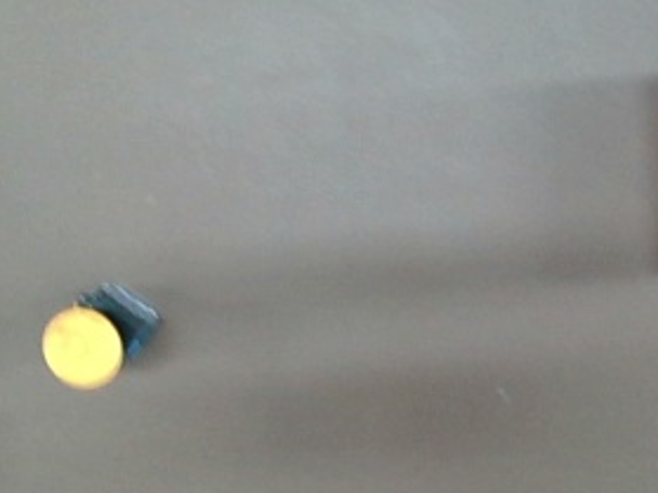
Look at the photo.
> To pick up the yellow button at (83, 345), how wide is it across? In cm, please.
approx. 3.9 cm
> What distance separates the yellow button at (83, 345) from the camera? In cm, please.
approx. 45.2 cm
